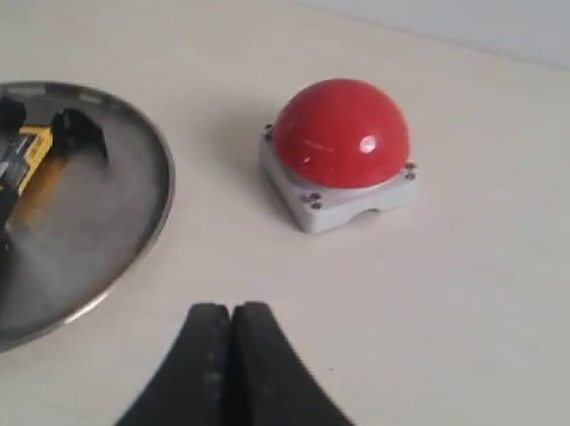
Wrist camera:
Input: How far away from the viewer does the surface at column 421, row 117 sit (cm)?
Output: Looks like 54.9cm.
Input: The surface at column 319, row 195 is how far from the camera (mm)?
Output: Somewhere near 449mm.
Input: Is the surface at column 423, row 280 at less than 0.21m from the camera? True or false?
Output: False.
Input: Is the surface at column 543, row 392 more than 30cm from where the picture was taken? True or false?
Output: True.
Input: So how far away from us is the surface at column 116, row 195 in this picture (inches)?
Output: I'd say 18.9in.
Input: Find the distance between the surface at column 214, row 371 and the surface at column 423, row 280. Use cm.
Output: Roughly 36.1cm in a straight line.
